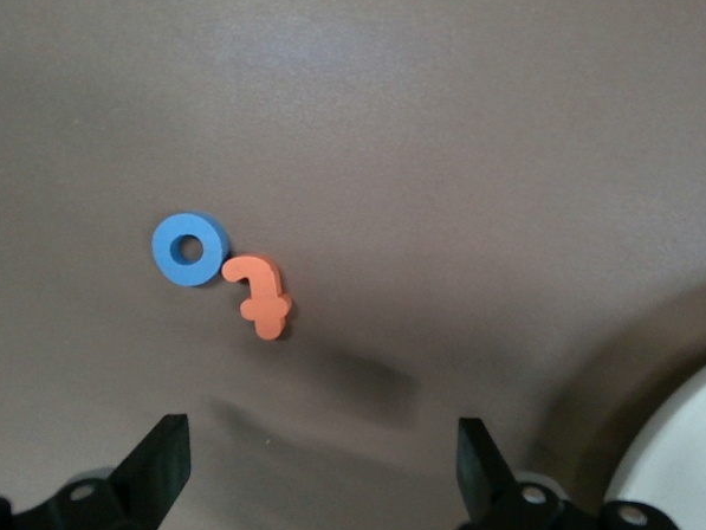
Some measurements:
What's the distance from my viewpoint to the point at (182,94), in centimeters? Round it. Write numbers in words.
sixteen centimetres
Camera-to-point at (138,447) range, in centimeters? Round it. Write numbers in words.
thirteen centimetres
Identify the one closer to the camera: the point at (308,112) or the point at (316,509).
the point at (308,112)
Give the depth of the point at (538,115) relative to the camera. Measure in centimeters. Round it. Write numbers in words.
fifteen centimetres
Are the camera and the point at (642,157) separated by more than 7 centimetres? (Y/N)
Y
